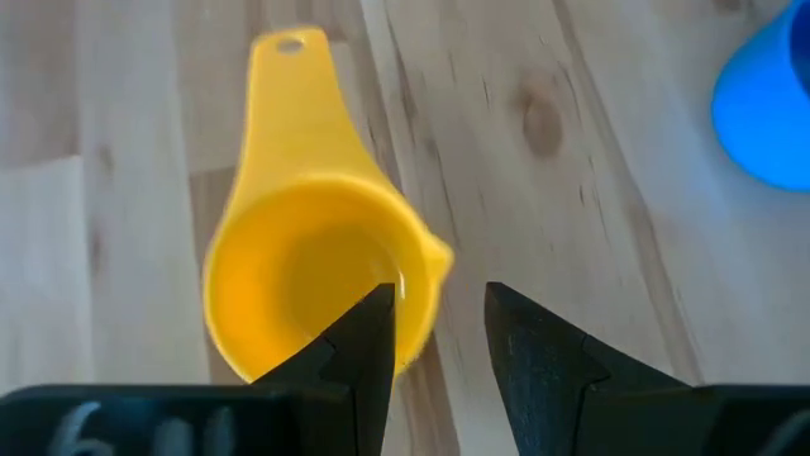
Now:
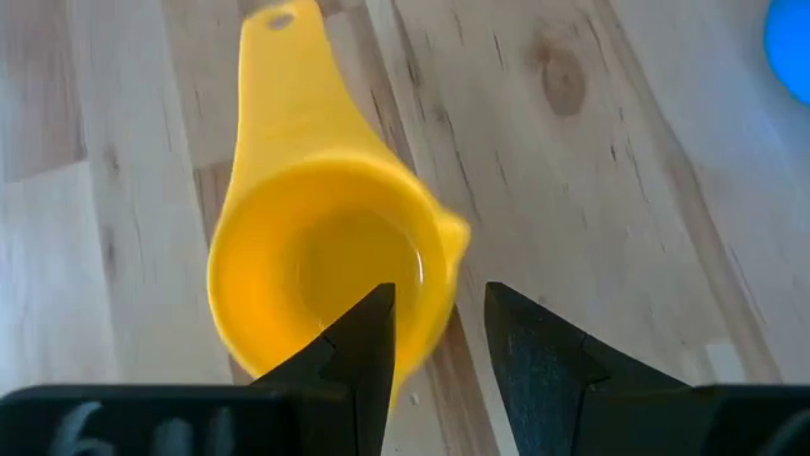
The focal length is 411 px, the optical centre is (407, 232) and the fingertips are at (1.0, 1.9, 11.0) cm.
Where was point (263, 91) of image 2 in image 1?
[270, 112]
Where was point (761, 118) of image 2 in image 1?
[707, 176]
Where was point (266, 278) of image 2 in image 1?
[256, 286]
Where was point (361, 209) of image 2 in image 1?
[352, 227]
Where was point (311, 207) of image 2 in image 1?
[306, 222]
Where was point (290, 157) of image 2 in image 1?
[292, 174]
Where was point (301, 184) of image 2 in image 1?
[300, 199]
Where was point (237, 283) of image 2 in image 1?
[230, 289]
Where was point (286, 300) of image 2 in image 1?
[276, 309]
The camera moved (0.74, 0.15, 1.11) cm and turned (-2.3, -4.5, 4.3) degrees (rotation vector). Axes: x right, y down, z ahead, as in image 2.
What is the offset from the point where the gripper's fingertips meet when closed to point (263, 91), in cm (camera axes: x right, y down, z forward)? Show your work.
Match in image 1: (270, 112)
Lens distortion: small
Without the rotation = (270, 112) rotated by (2.3, 4.5, -4.3) degrees = (295, 106)
Parallax in x = 295 - 263 = 32 px
Pixels from centre = 295 - 407 = -112 px
Depth = (focal length * move right - pixels from centre * move ahead) / parallax = (411 * 0.74 - (-112) * 1.11) / 32 = (304.14 - (-124.32)) / 32 = 428.46 / 32 = 13.4 cm
Right of the camera = (x - centre x) * depth / focal length = (263 - 407) * 13.4 / 411 = -4.7 cm
Down from the camera = (y - centre y) * depth / focal length = (91 - 232) * 13.4 / 411 = -4.6 cm
From the fingertips = (right, down, depth) - fingertips = (-4.7, -4.6, 13.4) - (1.0, 1.9, 11.0) = (-5.7, -6.5, 2.4) cm
Would the fingertips close on that exact spot? no
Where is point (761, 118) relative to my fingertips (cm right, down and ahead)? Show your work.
Match in image 1: (707, 176)
Lens distortion: small
Without the rotation = (707, 176) rotated by (2.3, 4.5, -4.3) degrees = (756, 130)
Parallax in y = 130 - 118 = 12 px
Pixels from centre = 130 - 232 = -102 px
Depth = (focal length * move down - pixels from centre * move ahead) / parallax = (411 * 0.15 - (-102) * 1.11) / 12 = (61.65 - (-113.22)) / 12 = 174.87 / 12 = 14.6 cm
Right of the camera = (x - centre x) * depth / focal length = (761 - 407) * 14.6 / 411 = 12.6 cm
Down from the camera = (y - centre y) * depth / focal length = (118 - 232) * 14.6 / 411 = -4.0 cm
From the fingertips = (right, down, depth) - fingertips = (12.6, -4.0, 14.6) - (1.0, 1.9, 11.0) = (11.6, -5.9, 3.6) cm
Would the fingertips close on that exact spot? no
